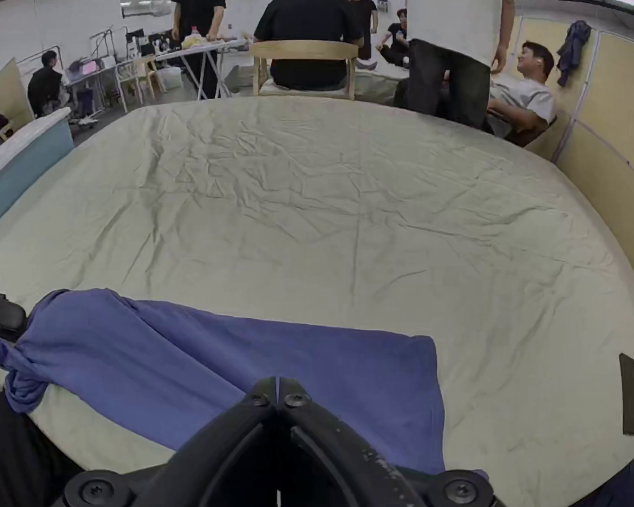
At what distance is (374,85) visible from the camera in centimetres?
163.8

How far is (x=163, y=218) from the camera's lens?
1.278 feet

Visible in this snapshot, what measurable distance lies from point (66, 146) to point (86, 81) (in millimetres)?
3391

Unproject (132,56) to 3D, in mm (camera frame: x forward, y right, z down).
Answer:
(3082, -3173, -3705)

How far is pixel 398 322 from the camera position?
29.3 centimetres

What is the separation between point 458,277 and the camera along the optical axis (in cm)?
34.6

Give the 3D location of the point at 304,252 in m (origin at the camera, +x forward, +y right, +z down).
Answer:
(0.358, -0.016, -0.002)

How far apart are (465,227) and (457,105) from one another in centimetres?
83.7

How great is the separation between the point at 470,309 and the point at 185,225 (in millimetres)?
434

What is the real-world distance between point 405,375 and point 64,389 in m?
0.392

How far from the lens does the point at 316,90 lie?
121.3 centimetres

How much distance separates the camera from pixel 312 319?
289 mm

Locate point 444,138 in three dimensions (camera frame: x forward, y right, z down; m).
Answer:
(0.735, 0.411, -0.364)

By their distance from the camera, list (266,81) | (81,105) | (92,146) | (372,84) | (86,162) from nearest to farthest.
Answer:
1. (86,162)
2. (92,146)
3. (266,81)
4. (372,84)
5. (81,105)

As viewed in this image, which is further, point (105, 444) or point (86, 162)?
point (86, 162)

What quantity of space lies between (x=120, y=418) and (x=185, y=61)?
6.828 ft

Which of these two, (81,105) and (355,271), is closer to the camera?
(355,271)

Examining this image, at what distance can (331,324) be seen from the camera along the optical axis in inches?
11.28

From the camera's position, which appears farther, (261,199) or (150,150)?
(150,150)

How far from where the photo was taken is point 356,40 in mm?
1085

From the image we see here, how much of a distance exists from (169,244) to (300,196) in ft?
0.751

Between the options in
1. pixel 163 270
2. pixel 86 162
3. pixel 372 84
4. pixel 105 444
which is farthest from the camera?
pixel 372 84

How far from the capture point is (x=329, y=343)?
10.10 inches
